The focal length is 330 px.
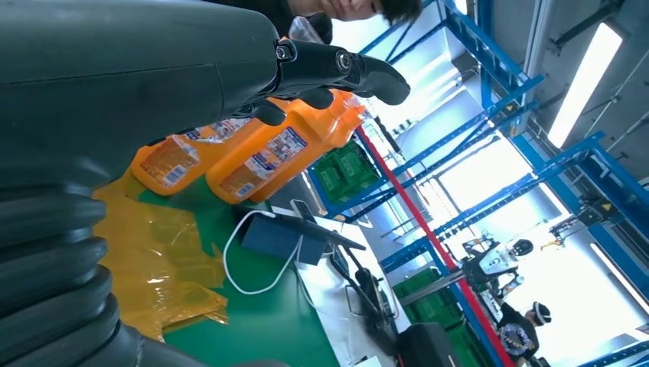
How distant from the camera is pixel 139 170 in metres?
0.424

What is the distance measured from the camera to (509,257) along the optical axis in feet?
11.218
